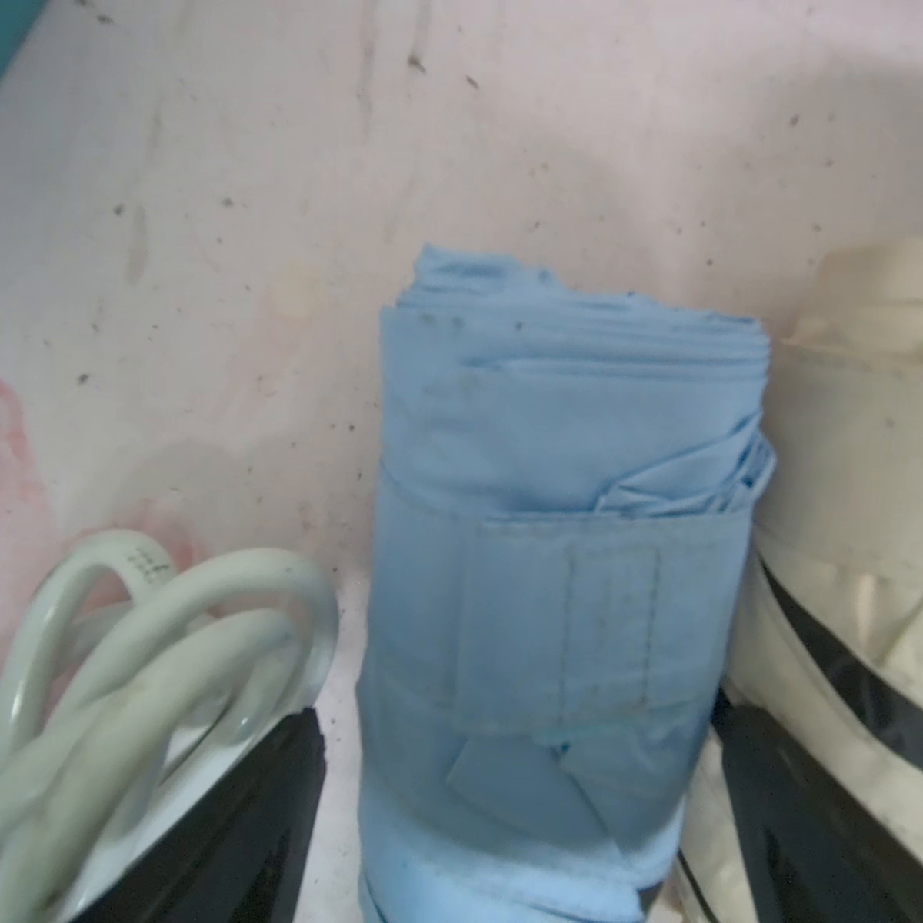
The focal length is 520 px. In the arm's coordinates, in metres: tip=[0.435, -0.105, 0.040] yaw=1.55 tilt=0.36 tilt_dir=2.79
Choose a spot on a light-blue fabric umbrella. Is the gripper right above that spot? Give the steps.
Light-blue fabric umbrella: at (578, 459)
Spot straight below the gripper: (525, 742)
Gap right in the picture ≈ 0.004 m
Gap up in the picture ≈ 0.053 m
Picture right, in the arm's axes = (cos(yaw), sin(yaw)) = (cos(1.55), sin(1.55)) = (0.021, 1.000)
Picture up, in the arm's axes = (-sin(yaw), cos(yaw)) = (-1.000, 0.021)
Move = gap right * picture right + gap up * picture up = 0.004 * (0.021, 1.000) + 0.053 * (-1.000, 0.021) = (-0.053, 0.005) m
Target = tip + move = (0.435, -0.105) + (-0.053, 0.005) = (0.382, -0.100) m
Distance to move = sqrt((-0.053)^2 + 0.005^2) = 0.053 m
Lined up (within 0.02 m)? 0.053 >= 0.02, so no
